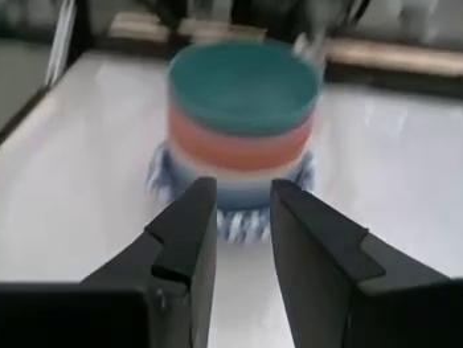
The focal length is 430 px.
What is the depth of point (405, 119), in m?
0.736
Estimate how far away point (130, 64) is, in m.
0.856
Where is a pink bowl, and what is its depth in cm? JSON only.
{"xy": [241, 154], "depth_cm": 40.6}
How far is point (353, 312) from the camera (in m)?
0.064
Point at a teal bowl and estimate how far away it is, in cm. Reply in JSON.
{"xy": [244, 87], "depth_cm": 48.3}
